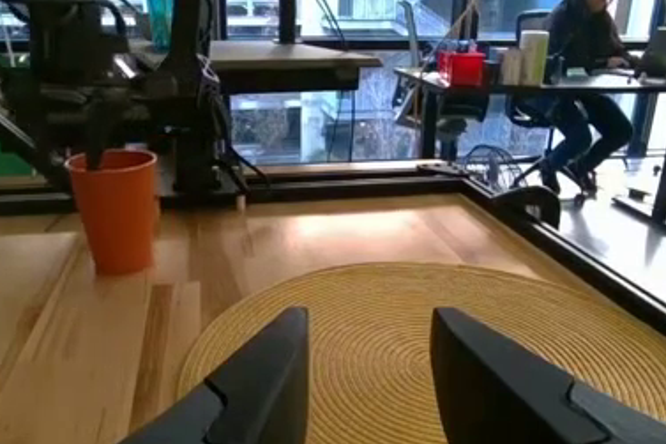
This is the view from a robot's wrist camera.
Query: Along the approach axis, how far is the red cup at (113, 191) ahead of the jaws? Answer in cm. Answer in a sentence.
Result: The remaining forward travel before the fingers are even with the red cup at (113, 191) is 38.6 centimeters.
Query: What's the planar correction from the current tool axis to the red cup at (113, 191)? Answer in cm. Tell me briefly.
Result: The gripper should go 19.6 centimeters left and 8.7 centimeters down.
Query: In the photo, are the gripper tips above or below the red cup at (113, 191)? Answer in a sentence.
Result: In the photo, the gripper tips are below the red cup at (113, 191).
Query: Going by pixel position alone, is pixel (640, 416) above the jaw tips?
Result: No.
